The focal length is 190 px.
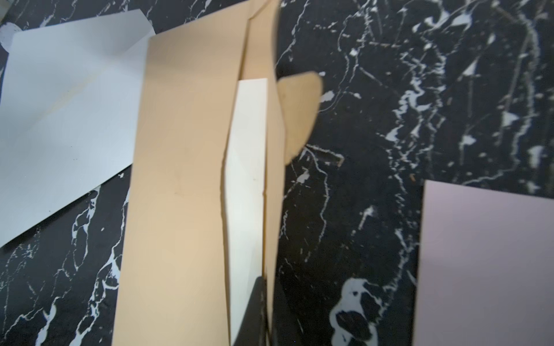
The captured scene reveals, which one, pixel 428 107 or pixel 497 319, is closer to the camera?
pixel 497 319

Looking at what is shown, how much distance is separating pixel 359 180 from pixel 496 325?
82 millimetres

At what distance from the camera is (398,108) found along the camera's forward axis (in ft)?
0.39

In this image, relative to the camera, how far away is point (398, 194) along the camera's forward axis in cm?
10.8

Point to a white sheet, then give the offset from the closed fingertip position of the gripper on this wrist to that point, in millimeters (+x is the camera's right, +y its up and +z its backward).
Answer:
(65, 120), offset (-194, 100, -90)

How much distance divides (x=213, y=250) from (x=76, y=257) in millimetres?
120

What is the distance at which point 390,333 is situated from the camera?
0.314 feet

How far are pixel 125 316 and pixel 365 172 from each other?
17.9cm

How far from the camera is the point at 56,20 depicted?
0.23 meters

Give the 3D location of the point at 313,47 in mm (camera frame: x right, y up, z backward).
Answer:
(32, 87, -141)

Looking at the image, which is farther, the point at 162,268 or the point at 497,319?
the point at 162,268

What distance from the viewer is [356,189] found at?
0.11 meters

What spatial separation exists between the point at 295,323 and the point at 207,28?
0.20 metres

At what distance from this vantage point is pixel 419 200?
0.10 meters

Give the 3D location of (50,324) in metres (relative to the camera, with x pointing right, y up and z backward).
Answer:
(-0.162, -0.104, -0.144)

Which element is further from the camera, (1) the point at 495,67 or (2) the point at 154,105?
(2) the point at 154,105

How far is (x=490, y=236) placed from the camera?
0.09 meters

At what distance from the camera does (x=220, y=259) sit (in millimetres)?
119
